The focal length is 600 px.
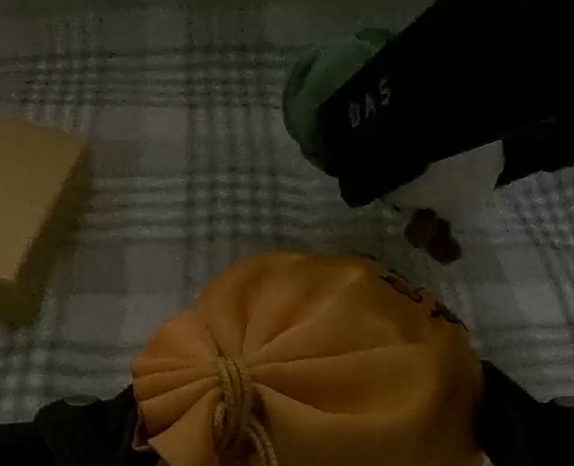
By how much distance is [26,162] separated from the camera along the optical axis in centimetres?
24.1

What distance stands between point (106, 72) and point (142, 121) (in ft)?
0.167

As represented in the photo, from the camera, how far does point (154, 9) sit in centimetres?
32.4

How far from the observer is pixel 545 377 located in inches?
10.10

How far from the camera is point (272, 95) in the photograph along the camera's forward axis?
1.143ft

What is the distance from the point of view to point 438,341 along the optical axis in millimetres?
116

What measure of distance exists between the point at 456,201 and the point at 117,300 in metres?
0.145

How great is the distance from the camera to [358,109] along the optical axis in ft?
0.489

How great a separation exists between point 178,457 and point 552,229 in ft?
0.940

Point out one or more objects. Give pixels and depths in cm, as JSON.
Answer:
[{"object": "drawstring pouch", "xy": [324, 383], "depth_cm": 10.9}]

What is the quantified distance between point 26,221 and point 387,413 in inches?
6.91

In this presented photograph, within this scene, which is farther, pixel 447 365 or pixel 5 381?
pixel 5 381

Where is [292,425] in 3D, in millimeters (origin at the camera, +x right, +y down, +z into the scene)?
(1, 35, 103)

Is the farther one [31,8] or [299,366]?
[31,8]

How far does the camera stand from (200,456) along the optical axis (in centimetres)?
10.1

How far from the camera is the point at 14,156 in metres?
0.242

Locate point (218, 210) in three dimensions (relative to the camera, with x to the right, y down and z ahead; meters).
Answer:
(-0.033, -0.011, 0.285)

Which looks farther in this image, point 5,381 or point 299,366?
point 5,381
